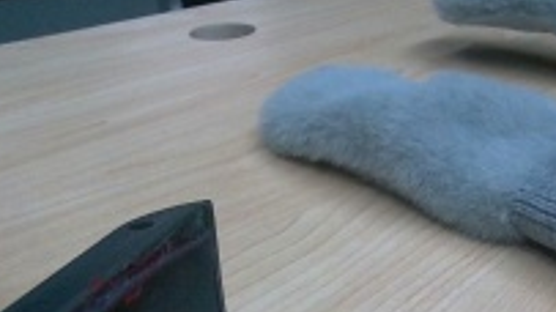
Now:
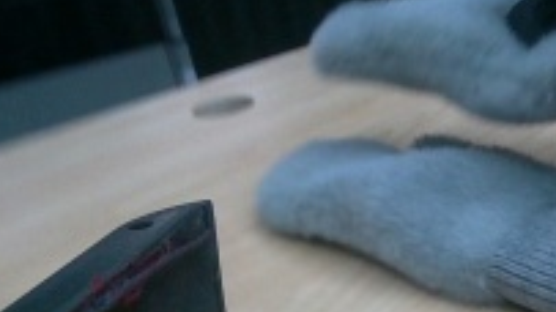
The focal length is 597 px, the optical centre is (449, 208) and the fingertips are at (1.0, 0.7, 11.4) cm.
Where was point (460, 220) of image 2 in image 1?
[482, 153]
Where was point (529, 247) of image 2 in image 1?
out of view
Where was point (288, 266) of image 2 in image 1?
[293, 188]
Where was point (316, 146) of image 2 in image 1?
[327, 70]
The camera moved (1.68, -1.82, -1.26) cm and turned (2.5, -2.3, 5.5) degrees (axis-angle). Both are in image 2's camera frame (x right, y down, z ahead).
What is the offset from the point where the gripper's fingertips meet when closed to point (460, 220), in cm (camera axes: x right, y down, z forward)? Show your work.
In image 1: (482, 153)
Lens distortion: small
Without the rotation = (482, 153) rotated by (-2.5, 2.3, -5.5) degrees = (502, 175)
Disparity in y = 175 - 220 = -45 px
Pixels from centre = 175 - 208 = -33 px
Depth = (focal length * move down - pixels from centre * move ahead) / disparity = (597 * (-1.82) - (-33) * (-1.26)) / (-45) = (-1086.54 - 41.58) / (-45) = -1128.12 / (-45) = 25.1 cm
Right of the camera = (x - centre x) * depth / focal length = (460 - 449) * 25.1 / 597 = 0.5 cm
Down from the camera = (y - centre y) * depth / focal length = (220 - 208) * 25.1 / 597 = 0.5 cm
From the fingertips = (right, down, depth) - fingertips = (0.5, 0.5, 25.1) - (1.0, 0.7, 11.4) = (-0.5, -0.2, 13.7) cm
Between the fingers? no
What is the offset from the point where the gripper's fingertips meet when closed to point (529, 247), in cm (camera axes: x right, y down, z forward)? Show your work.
In image 1: out of view, so can't triangulate
Depth ≈ 22.1 cm
Right of the camera = (x - centre x) * depth / focal length = (529 - 449) * 22.1 / 597 = 3.0 cm
Down from the camera = (y - centre y) * depth / focal length = (247 - 208) * 22.1 / 597 = 1.4 cm
From the fingertips = (right, down, depth) - fingertips = (3.0, 1.4, 22.1) - (1.0, 0.7, 11.4) = (2.0, 0.7, 10.7) cm
Between the fingers? no
